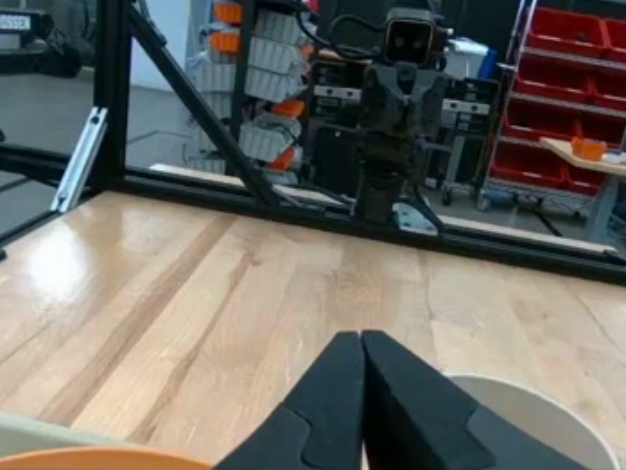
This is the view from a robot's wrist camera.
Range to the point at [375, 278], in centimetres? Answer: I'd estimate 61.8 centimetres.
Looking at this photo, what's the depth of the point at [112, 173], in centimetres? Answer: Estimated at 74.7 centimetres.
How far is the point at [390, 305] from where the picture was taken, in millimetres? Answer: About 560 millimetres from the camera.
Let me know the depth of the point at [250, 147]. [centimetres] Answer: Looks like 275.7 centimetres.
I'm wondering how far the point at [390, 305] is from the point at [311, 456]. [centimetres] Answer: About 50.6 centimetres apart.
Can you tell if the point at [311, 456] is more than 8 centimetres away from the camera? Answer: No.
